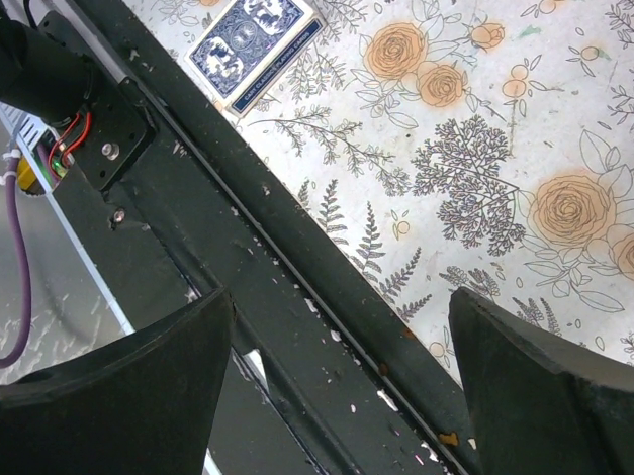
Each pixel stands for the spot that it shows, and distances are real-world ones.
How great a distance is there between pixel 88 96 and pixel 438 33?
0.29 meters

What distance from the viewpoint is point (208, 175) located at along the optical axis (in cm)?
33.0

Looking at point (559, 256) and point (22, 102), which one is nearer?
point (559, 256)

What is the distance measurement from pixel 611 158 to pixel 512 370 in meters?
0.18

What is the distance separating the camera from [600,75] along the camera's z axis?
0.23 meters

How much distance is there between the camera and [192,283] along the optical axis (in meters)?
0.32

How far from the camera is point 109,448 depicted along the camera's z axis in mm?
74

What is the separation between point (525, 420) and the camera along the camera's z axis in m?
0.09

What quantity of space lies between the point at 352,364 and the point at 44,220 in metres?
0.31

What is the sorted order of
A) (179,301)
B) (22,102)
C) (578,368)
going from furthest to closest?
(22,102) > (179,301) > (578,368)

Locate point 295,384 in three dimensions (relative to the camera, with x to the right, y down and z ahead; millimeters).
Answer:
(-13, 92, 272)

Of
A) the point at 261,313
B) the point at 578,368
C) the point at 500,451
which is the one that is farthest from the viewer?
the point at 261,313

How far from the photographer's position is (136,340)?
100mm

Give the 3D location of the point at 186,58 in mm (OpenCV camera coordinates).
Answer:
(-97, -133, 332)

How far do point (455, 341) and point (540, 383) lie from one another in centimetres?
6.3

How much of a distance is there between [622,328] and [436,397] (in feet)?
0.33

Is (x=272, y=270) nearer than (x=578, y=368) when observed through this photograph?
No

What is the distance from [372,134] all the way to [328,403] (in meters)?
0.17

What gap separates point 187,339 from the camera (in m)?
0.11

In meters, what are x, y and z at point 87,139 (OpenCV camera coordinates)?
(-0.194, -0.083, 0.381)

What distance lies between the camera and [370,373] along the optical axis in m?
0.26

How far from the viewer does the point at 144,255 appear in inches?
13.31
